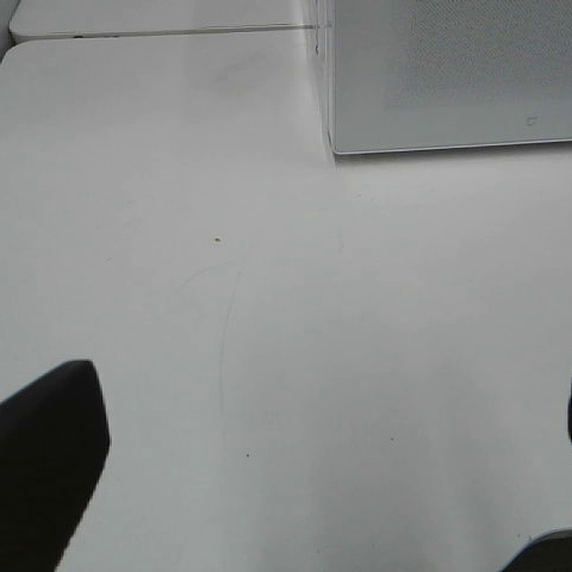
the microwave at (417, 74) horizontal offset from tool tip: right: 6.8 centimeters
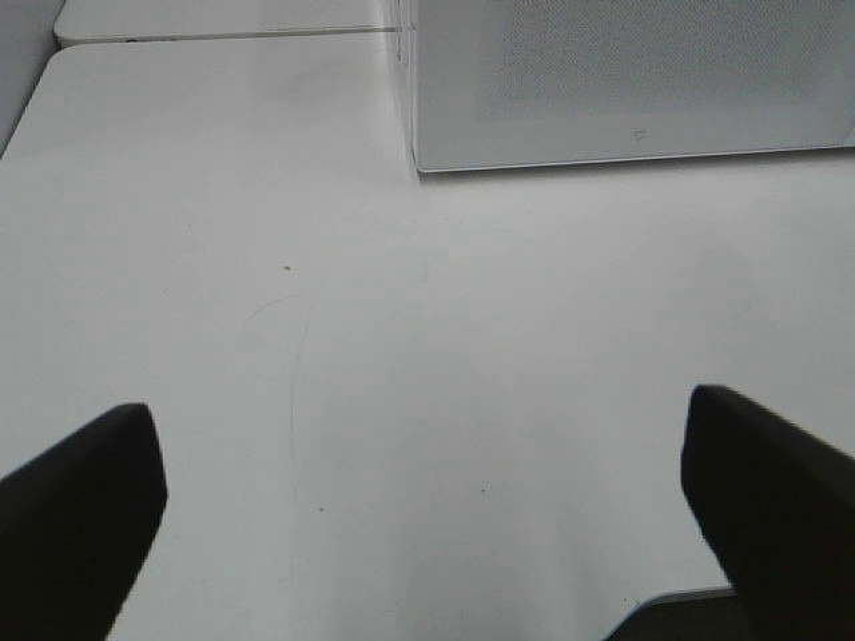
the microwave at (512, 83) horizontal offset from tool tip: right: 6.9 centimeters
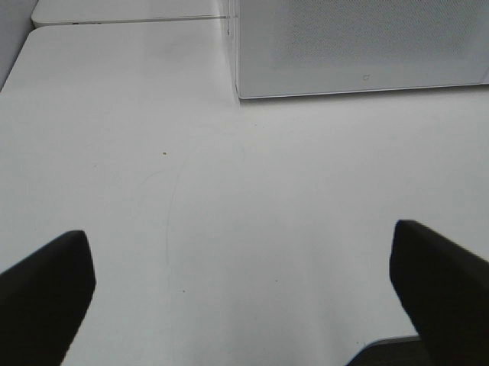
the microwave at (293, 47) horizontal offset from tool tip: right: 6.8 centimeters
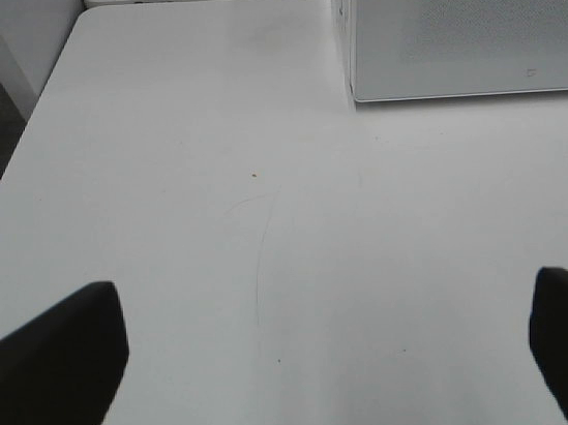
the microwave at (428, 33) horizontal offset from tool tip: right: 9.7 centimeters
